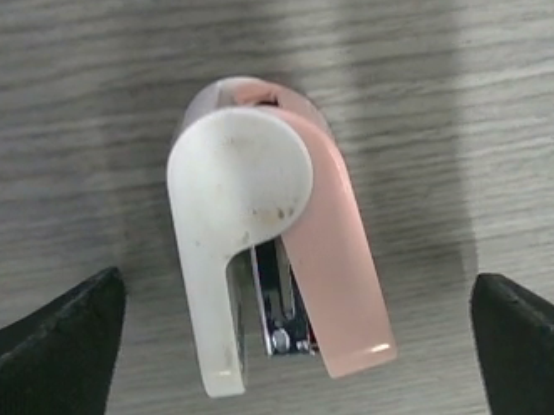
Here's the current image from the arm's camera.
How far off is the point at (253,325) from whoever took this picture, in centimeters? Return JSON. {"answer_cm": 16}
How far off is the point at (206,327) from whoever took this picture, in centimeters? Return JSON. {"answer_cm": 13}
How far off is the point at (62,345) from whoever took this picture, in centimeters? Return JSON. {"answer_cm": 11}
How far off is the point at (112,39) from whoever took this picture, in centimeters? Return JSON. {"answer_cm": 13}
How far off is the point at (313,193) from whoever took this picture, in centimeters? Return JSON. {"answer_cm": 12}
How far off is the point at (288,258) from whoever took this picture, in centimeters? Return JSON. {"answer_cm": 13}
